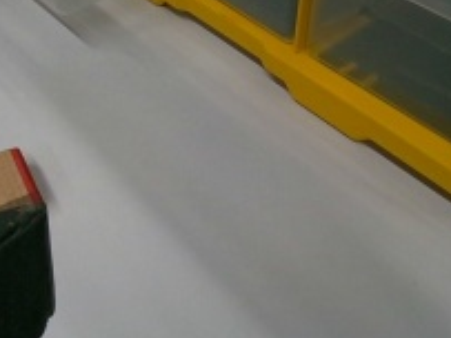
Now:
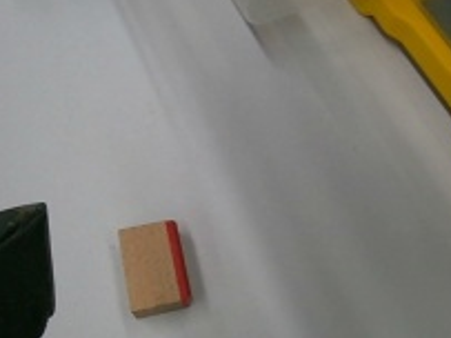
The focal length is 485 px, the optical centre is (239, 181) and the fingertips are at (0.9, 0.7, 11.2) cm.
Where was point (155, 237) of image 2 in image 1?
[2, 161]
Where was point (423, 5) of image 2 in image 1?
out of view
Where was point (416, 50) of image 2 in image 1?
[197, 10]
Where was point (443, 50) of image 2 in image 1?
[213, 2]
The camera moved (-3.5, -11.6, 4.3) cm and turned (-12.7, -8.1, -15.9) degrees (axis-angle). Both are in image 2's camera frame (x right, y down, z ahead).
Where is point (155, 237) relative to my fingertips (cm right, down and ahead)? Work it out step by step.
Same point in image 1: (2, 161)
Lens distortion: small
With the camera's turn undone = (2, 161) rotated by (12.7, 8.1, 15.9) degrees = (101, 0)
Parallax in y = 0 − 237 = -237 px
Pixels from centre = 0 − 181 = -181 px
Depth = (focal length × move down − pixels from centre × move ahead) / parallax = (485 × (-11.6) − (-181) × 4.3) / (-237) = (-5626 − (-778.3)) / (-237) = -4847.7 / (-237) = 20.5 cm
Right of the camera = (x − centre x) × depth / focal length = (155 − 239) × 20.5 / 485 = -3.6 cm
Down from the camera = (y − centre y) × depth / focal length = (237 − 181) × 20.5 / 485 = 2.4 cm
From the fingertips = (right, down, depth) − fingertips = (-3.6, 2.4, 20.5) − (0.9, 0.7, 11.2) = (-4.5, 1.7, 9.3) cm
Between the fingers? no
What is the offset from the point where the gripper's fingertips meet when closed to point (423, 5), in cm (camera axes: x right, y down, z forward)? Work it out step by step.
Same point in image 1: out of view, so can't triangulate
Estimated depth ≈ 25.4 cm
Right of the camera = (x − centre x) × depth / focal length = (423 − 239) × 25.4 / 485 = 9.6 cm
Down from the camera = (y − centre y) × depth / focal length = (5 − 181) × 25.4 / 485 = -9.2 cm
From the fingertips = (right, down, depth) − fingertips = (9.6, -9.2, 25.4) − (0.9, 0.7, 11.2) = (8.7, -9.9, 14.2) cm
Between the fingers? no
